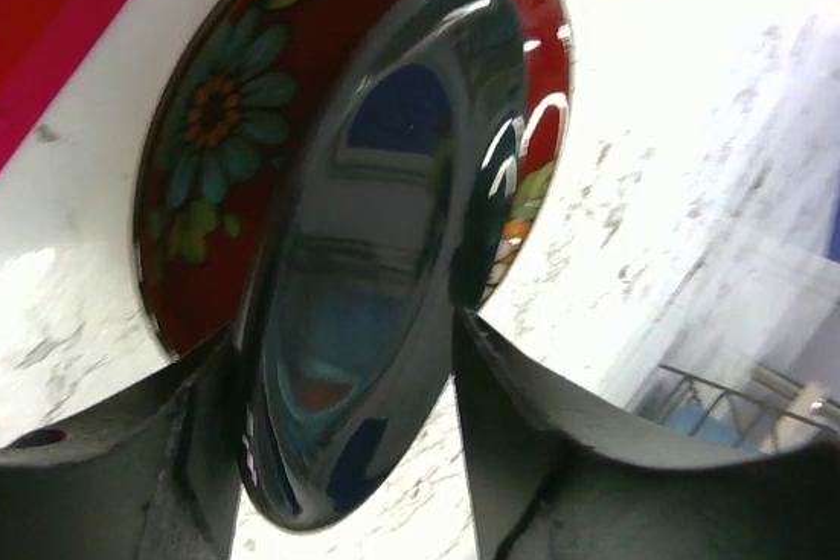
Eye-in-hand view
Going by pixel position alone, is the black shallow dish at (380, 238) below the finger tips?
no
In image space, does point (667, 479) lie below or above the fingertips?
below
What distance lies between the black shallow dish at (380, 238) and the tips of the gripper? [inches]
0.9 inches
